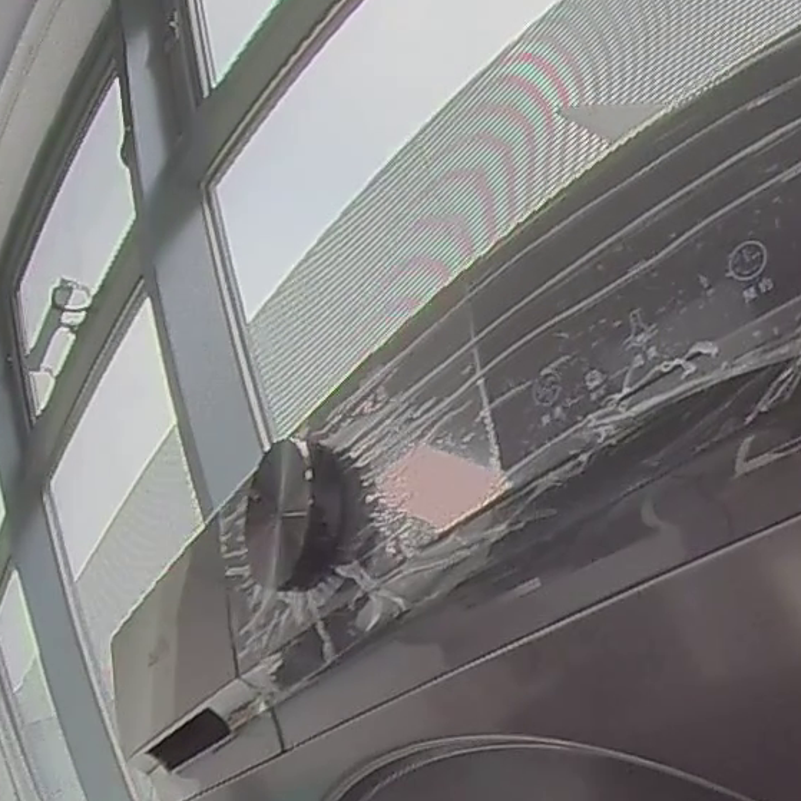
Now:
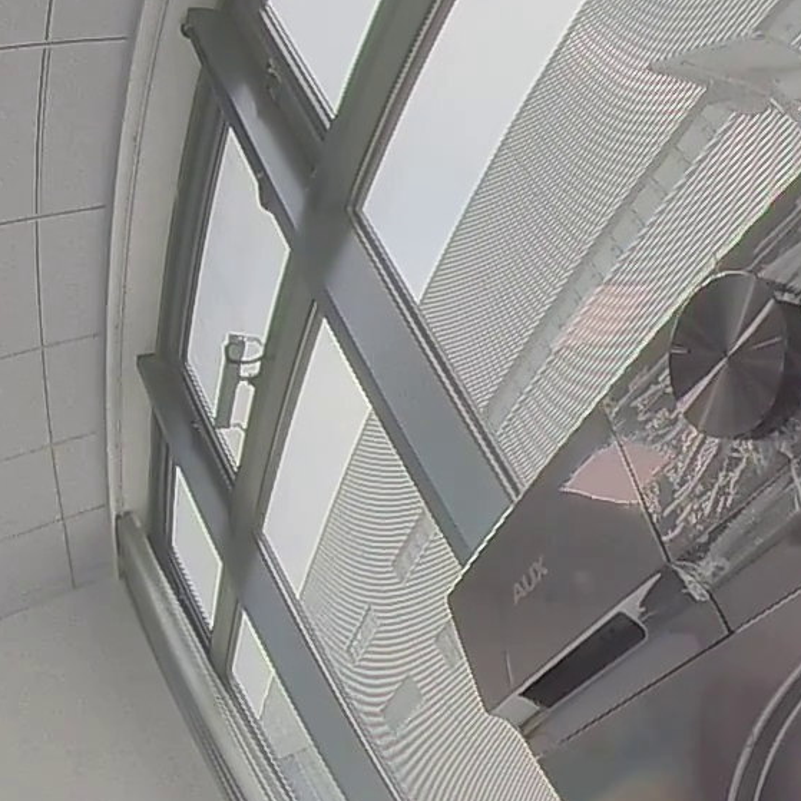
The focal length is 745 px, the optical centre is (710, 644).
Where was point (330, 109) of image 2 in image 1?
[213, 79]
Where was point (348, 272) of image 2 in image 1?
[184, 252]
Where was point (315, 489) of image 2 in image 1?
[118, 460]
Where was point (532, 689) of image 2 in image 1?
[155, 751]
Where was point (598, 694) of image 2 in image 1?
[201, 771]
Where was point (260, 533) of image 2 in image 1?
[46, 488]
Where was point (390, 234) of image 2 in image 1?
[232, 225]
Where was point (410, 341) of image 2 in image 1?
[227, 340]
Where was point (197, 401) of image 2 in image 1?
[18, 334]
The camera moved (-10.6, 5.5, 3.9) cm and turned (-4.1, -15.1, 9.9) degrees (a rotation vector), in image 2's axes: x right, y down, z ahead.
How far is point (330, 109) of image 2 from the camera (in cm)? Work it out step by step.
Same point in image 1: (213, 79)
Lens distortion: too large to triangulate
Estimated depth ≈ 141.0 cm
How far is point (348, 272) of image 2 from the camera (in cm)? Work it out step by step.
Same point in image 1: (184, 252)
Lens distortion: too large to triangulate
Estimated depth ≈ 142.9 cm
